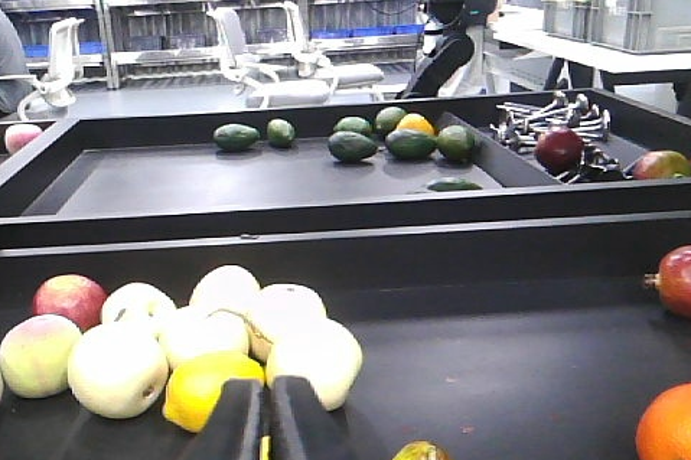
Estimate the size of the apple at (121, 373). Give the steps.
Physical size ≈ 8.3 cm
Endpoints: (79, 341), (155, 400)
Apparent size = √((155 − 79)² + (400 − 341)²) = 96 px
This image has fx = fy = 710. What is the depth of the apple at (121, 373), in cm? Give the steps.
Distance from the camera = focal length × physical size / apparent size = 710 × 8.3 / 96 = 61.4 cm
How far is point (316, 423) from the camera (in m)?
0.10
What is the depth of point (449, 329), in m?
0.75
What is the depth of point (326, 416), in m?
0.10
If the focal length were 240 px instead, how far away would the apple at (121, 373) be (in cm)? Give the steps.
Distance from the camera = focal length × physical size / apparent size = 240 × 8.3 / 96 = 20.8 cm
